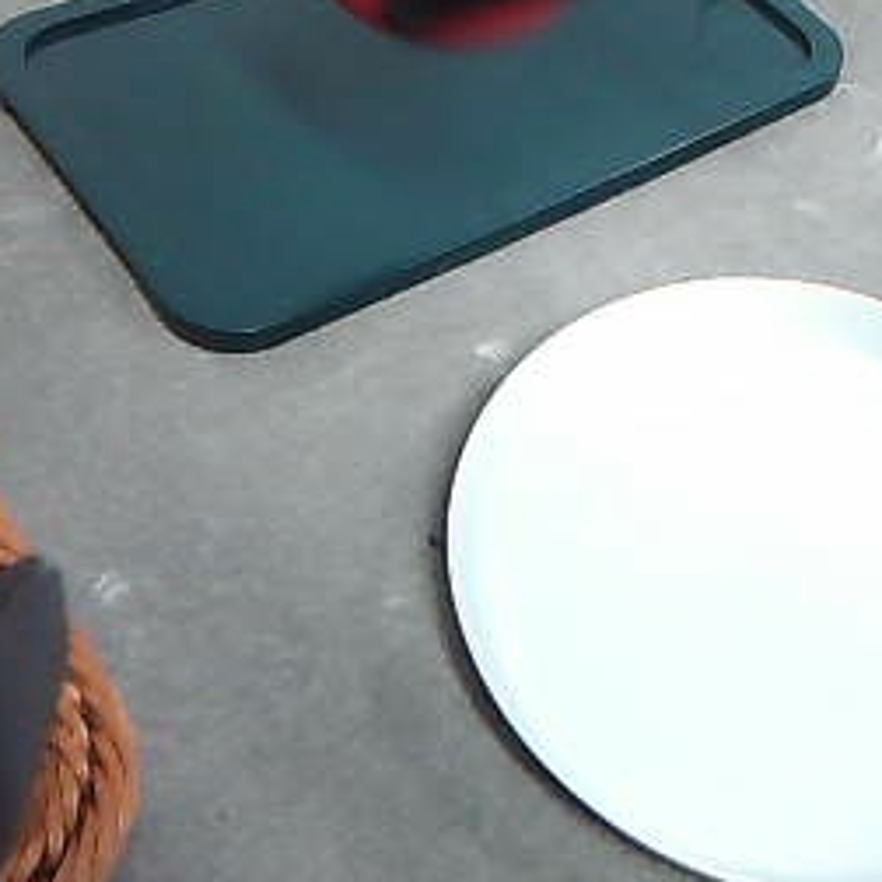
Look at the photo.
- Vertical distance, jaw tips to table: 25.8 cm
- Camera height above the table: 36.4 cm
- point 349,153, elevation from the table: 0.0 cm
